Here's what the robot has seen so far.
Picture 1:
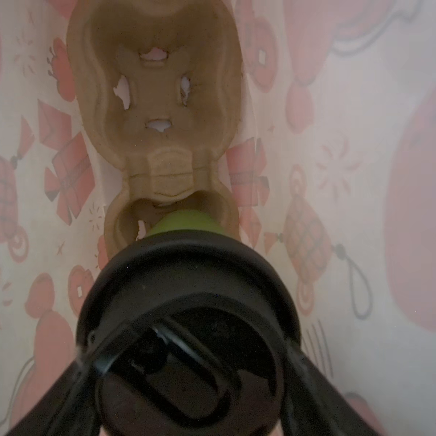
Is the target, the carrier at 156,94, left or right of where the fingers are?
left
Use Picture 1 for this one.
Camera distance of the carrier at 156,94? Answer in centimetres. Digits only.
15.2
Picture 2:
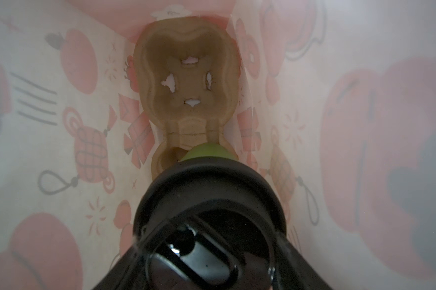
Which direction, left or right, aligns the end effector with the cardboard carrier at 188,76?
left
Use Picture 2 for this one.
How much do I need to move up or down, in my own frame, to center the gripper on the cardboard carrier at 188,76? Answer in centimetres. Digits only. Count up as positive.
6.7
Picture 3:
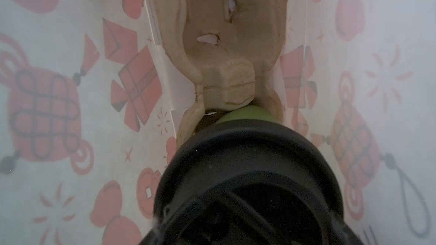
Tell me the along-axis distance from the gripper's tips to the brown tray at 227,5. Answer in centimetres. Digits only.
10.6
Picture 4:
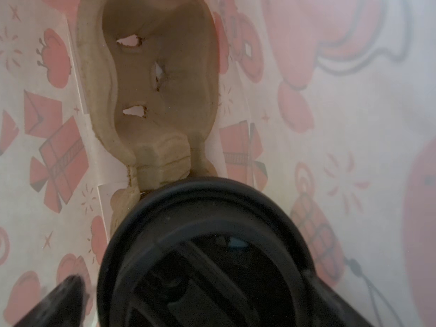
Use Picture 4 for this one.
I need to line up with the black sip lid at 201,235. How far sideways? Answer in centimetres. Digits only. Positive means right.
0.5
